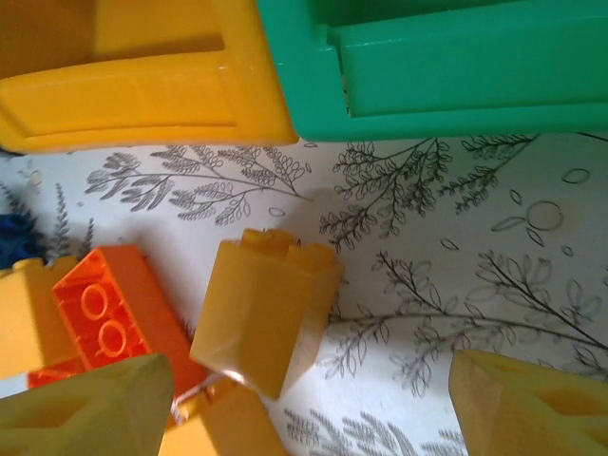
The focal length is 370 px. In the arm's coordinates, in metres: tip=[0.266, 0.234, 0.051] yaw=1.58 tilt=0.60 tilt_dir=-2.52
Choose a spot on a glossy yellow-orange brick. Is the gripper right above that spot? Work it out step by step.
Glossy yellow-orange brick: pixel (266, 314)
Going straight down, the gripper lands at: (350, 334)
Offset right in the image ≈ -0.016 m
Offset up in the image ≈ 0.012 m
Image right, in the arm's axes = (cos(yaw), sin(yaw)) = (cos(1.58), sin(1.58)) = (-0.009, 1.000)
Image up, in the arm's axes = (-sin(yaw), cos(yaw)) = (-1.000, -0.009)
Move = offset right × image right + offset up × image up = -0.016 × (-0.009, 1.000) + 0.012 × (-1.000, -0.009) = (-0.012, -0.016) m
New position = tip + move = (0.266, 0.234) + (-0.012, -0.016) = (0.254, 0.218) m
Distance to move = √((-0.012)² + (-0.016)²) = 0.02000 m
Lined up (within 0.02 m)? 0.02000 ≥ 0.02, so no
